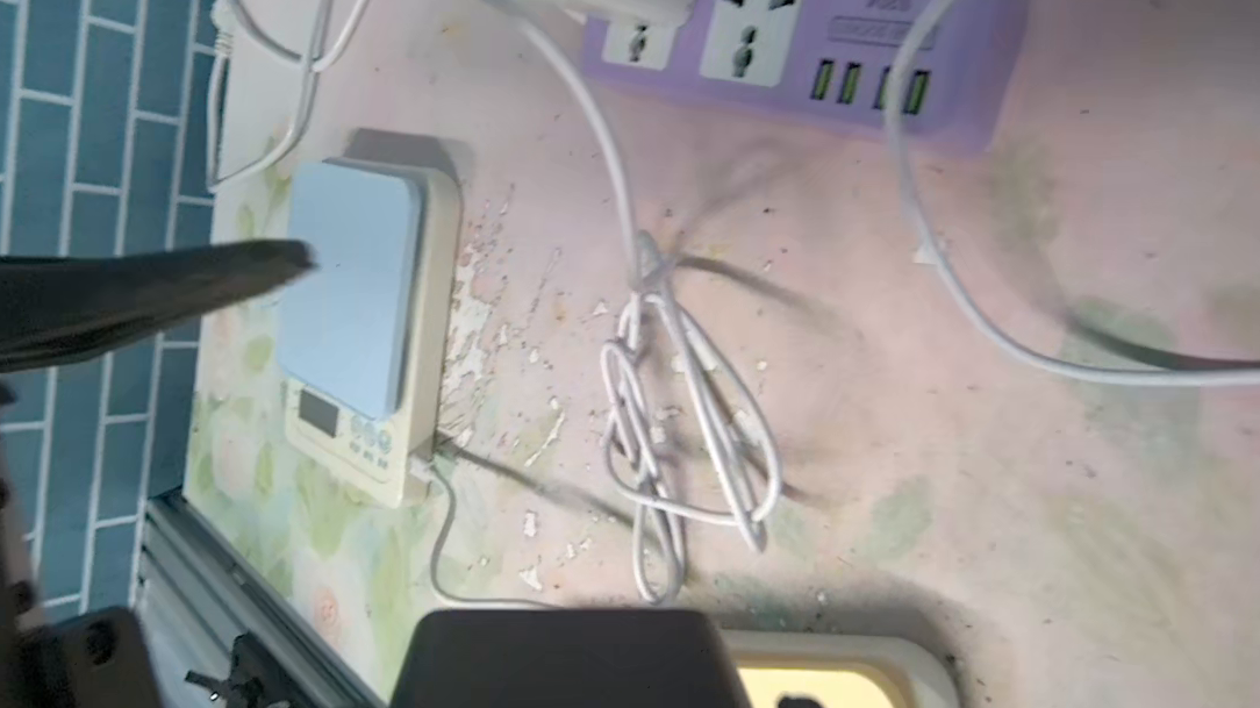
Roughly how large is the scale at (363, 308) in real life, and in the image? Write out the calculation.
Real size: about 17.9 cm
Edge pixels: (343, 479), (381, 162)
Apparent size = sqrt((381 - 343)^2 + (479 - 162)^2) = 319 px
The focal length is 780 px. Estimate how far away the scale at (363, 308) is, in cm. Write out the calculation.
Depth = focal length * real size / apparent size = 780 * 17.9 / 319 = 43.8 cm
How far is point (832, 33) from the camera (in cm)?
25.8
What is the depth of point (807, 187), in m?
0.295
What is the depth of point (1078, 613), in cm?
23.2
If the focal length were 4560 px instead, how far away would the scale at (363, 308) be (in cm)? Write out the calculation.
Depth = focal length * real size / apparent size = 4560 * 17.9 / 319 = 255.9 cm
